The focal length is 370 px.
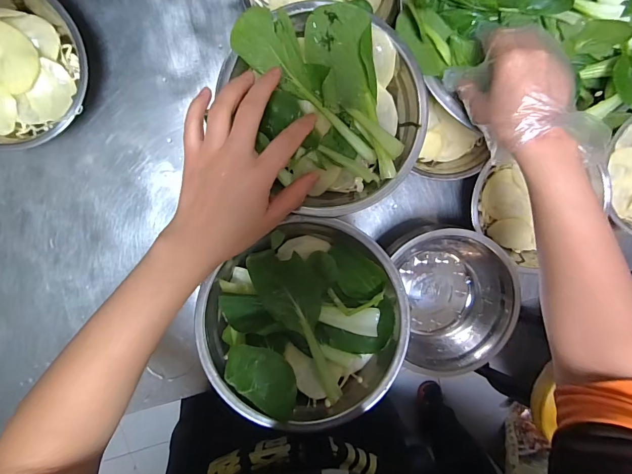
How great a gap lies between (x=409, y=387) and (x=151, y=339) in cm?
129.5

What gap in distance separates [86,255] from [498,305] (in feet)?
1.862

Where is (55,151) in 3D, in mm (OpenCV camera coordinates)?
(-343, -112, 488)

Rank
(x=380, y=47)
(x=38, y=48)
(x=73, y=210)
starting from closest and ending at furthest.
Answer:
(x=380, y=47)
(x=38, y=48)
(x=73, y=210)

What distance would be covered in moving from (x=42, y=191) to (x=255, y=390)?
40.5cm

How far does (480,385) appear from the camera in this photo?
151.6cm

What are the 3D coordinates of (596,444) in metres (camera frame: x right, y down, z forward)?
(0.198, 0.147, 0.260)

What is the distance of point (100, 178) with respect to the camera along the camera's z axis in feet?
1.642

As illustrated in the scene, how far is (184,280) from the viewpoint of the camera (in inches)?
11.26

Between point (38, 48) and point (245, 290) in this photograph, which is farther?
point (38, 48)

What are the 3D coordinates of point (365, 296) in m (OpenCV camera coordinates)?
(0.049, 0.059, 0.366)

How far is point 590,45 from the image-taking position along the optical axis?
1.293ft

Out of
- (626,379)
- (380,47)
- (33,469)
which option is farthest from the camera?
(380,47)

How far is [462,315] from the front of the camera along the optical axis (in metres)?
0.530

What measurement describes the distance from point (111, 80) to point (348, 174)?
1.163ft

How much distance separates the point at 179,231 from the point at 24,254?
0.360 m

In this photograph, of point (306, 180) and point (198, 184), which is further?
point (306, 180)

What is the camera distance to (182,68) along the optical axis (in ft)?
1.620

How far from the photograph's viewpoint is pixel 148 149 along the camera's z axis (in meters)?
0.500

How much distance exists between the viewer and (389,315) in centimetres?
35.8

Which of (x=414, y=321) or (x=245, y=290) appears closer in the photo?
(x=245, y=290)

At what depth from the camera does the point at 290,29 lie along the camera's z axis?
13.27 inches

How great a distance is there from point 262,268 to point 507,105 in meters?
0.268
